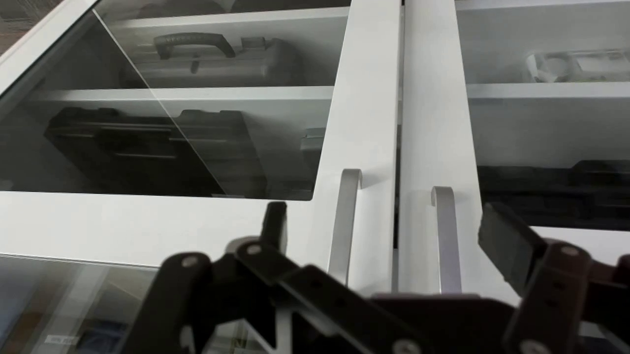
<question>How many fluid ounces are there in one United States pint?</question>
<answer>There are 16 fluid ounces in one United States pint.</answer>
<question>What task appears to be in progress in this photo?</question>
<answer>The gripper appears to be approaching the handles of a cabinet, possibly to open a door.</answer>
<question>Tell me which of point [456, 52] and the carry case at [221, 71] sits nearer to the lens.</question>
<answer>point [456, 52]</answer>
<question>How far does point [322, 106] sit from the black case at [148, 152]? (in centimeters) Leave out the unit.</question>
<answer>27.2</answer>
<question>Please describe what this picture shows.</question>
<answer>The picture shows a white cabinet with glass-panelled doors and metal handles, dark cases on the shelves inside, and the black fingers of a gripper in the foreground.</answer>
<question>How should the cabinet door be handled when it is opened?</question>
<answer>It should be grasped firmly by its handle and pulled gently, without striking the glass panel.</answer>
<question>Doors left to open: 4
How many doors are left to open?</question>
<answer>4 doors</answer>
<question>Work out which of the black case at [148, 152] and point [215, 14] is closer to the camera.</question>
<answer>black case at [148, 152]</answer>
